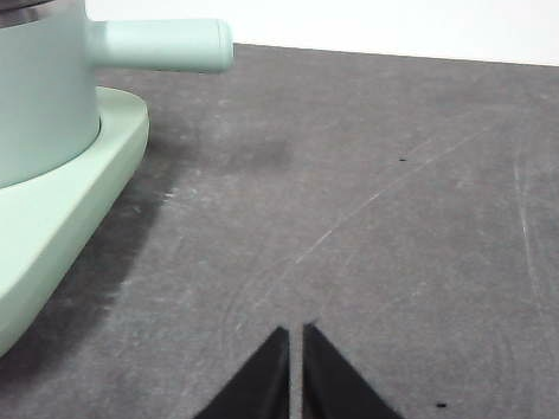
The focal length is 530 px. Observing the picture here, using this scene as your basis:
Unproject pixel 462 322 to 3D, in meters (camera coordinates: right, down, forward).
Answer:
(0.101, 0.063, 0.293)

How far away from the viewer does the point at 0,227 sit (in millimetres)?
254

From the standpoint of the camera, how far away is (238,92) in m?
0.56

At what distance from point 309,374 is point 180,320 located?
19.7cm

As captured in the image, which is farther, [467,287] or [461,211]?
[461,211]

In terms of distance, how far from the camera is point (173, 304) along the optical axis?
0.969 feet

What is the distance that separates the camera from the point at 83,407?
23.9 centimetres

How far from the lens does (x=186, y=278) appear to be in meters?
0.31

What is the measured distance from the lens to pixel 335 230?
0.36 meters

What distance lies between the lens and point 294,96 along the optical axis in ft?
1.84

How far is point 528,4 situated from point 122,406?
64.3 centimetres

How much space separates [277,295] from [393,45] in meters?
0.49

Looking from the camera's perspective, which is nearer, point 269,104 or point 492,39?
point 269,104

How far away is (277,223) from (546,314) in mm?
174

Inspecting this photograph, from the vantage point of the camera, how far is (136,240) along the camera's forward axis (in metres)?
0.34

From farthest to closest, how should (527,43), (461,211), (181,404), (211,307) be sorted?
(527,43) > (461,211) > (211,307) > (181,404)

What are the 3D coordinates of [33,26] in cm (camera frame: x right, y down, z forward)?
(-11.8, -8.8, 26.2)

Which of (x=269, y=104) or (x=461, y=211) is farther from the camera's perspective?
(x=269, y=104)

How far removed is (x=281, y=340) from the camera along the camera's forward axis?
0.11 m

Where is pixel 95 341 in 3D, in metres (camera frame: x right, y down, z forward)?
(-0.093, 0.067, 0.271)

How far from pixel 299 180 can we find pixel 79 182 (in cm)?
17.4

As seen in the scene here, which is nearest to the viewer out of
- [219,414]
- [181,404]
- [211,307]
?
[219,414]

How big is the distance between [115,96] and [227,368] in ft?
0.73
